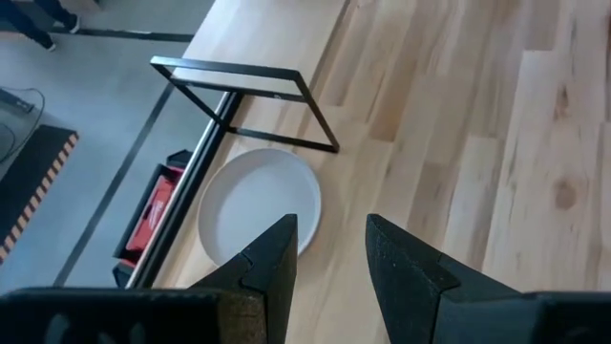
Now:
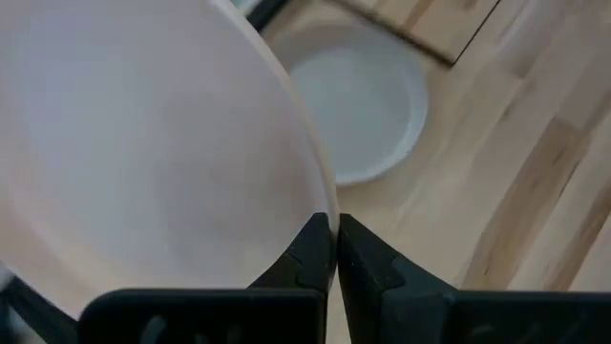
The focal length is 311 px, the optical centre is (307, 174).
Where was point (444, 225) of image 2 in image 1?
[362, 278]
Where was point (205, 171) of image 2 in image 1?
hidden
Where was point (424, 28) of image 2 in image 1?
[312, 130]
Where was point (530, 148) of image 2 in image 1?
[413, 192]
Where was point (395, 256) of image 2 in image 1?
on the gripper
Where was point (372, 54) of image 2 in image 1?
[281, 164]
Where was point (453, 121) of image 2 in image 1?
[350, 193]
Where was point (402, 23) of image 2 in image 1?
[296, 133]
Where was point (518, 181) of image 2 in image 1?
[411, 222]
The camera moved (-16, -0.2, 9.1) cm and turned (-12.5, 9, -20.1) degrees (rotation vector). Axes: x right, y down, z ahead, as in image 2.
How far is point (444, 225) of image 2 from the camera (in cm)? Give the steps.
Same point in image 1: (362, 278)
Lens distortion: small
Without the rotation = (362, 278) rotated by (12.5, -9, 20.1) degrees = (287, 211)
Shift in x = 287 - 444 = -157 px
Pixels from centre = 287 - 307 = -20 px
Depth = (focal length * move right - pixels from centre * move ahead) / shift = (311 * (-16) - (-20) * 9.1) / (-157) = (-4976 - (-182)) / (-157) = -4794 / (-157) = 30.5 cm
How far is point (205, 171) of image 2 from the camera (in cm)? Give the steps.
Same point in image 1: hidden, so can't triangulate
Depth ~ 13.0 cm
